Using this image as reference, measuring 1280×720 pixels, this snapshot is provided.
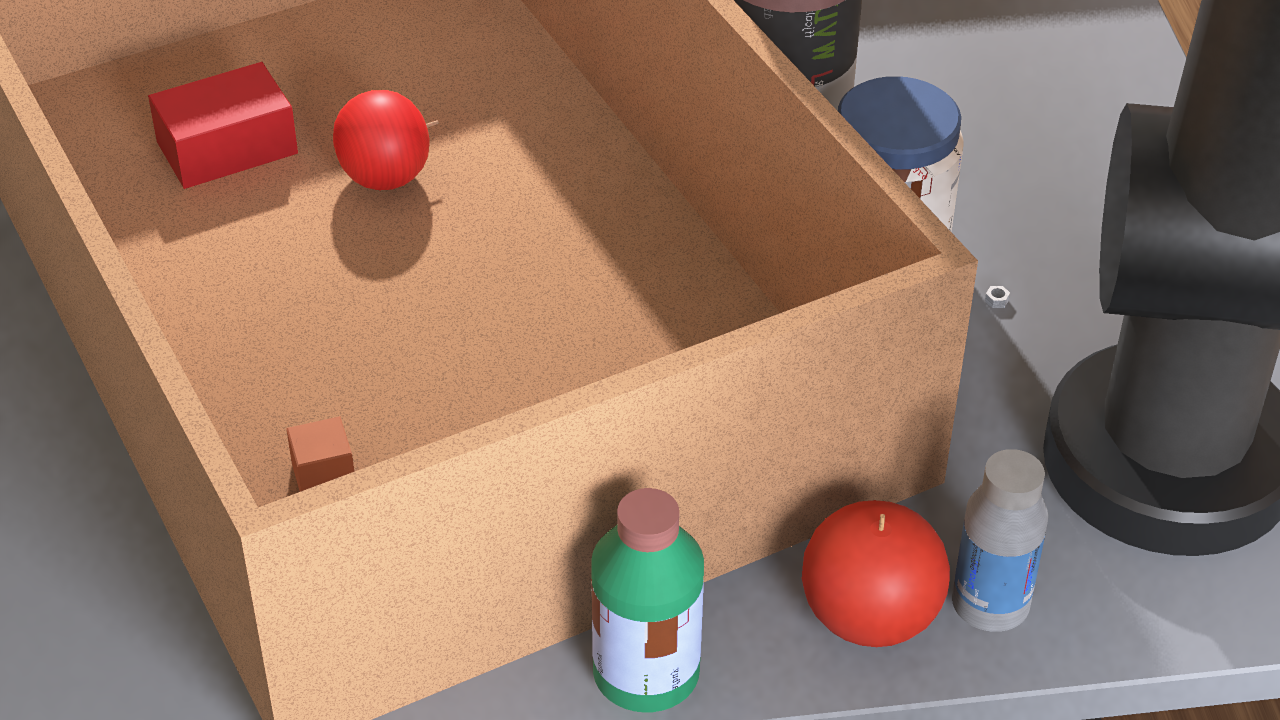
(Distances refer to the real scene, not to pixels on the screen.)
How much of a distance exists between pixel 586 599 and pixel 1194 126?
390 mm

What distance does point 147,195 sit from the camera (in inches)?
56.56

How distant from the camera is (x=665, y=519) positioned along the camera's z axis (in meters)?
1.08

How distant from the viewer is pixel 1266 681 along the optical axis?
1.19m

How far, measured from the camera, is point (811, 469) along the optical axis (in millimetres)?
1199

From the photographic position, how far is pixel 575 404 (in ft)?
3.53

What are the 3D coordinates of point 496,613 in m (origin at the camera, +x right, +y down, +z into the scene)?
(-0.073, 0.129, 1.146)

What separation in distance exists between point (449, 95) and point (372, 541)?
0.52 metres

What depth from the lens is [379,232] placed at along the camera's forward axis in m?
1.41

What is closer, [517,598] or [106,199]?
[517,598]

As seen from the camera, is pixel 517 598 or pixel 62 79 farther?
pixel 62 79

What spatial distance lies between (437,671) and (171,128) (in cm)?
45.0

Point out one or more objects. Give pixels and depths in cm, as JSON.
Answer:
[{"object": "block", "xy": [319, 452], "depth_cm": 123.8}, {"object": "box", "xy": [223, 124], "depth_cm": 142.5}]

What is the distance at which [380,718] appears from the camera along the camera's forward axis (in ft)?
3.78

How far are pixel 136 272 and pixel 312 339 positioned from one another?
0.13 m

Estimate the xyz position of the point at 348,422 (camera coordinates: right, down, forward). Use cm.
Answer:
(-16.8, 3.6, 129.7)

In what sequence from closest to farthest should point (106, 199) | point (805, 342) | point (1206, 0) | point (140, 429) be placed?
point (1206, 0), point (805, 342), point (140, 429), point (106, 199)

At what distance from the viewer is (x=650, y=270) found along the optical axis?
1390 millimetres
